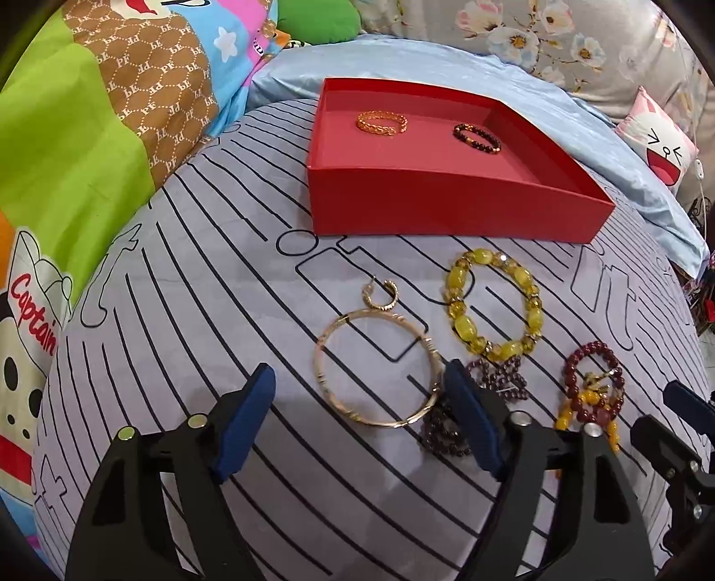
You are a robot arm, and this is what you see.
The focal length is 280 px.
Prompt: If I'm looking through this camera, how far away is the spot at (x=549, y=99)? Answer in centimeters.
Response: approximately 52.2 centimeters

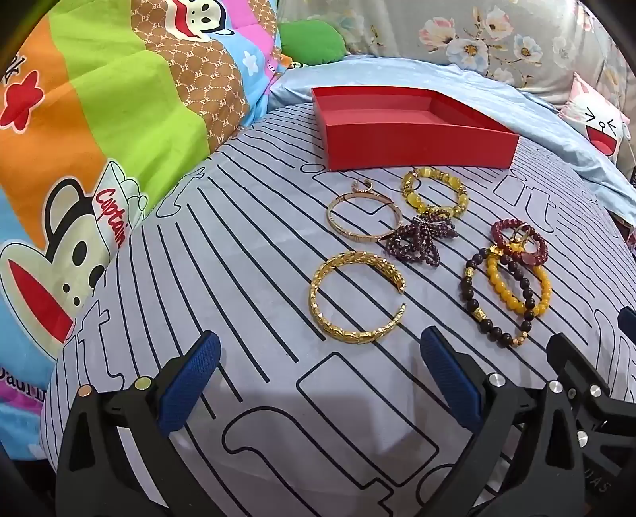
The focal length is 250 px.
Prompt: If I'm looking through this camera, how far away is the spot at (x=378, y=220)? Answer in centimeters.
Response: approximately 18.2 centimeters

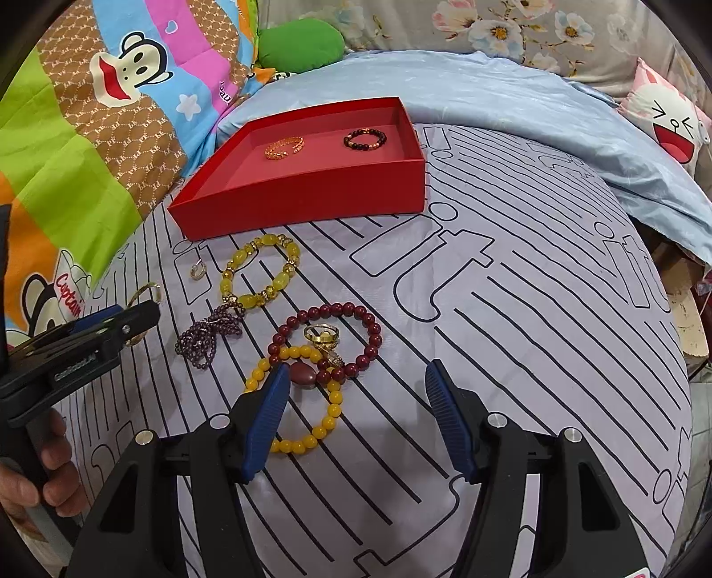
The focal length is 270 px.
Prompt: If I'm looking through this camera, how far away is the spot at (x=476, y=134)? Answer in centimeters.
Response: approximately 31.4 centimeters

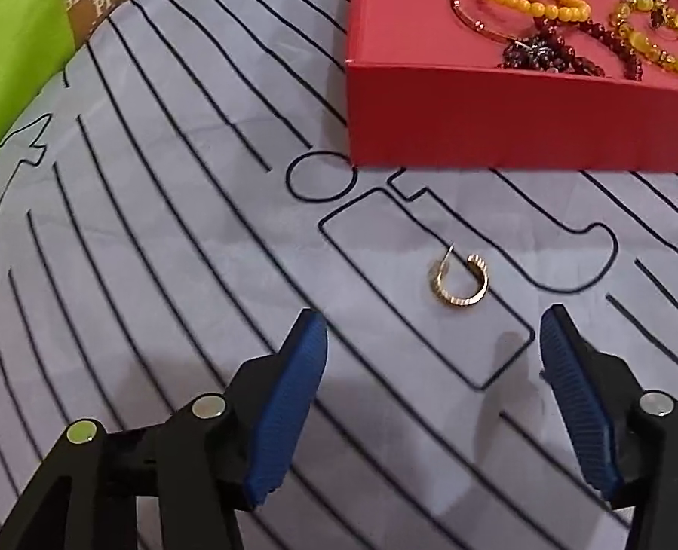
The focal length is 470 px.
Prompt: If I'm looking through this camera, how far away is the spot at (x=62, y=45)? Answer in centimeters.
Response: approximately 20.4 centimeters

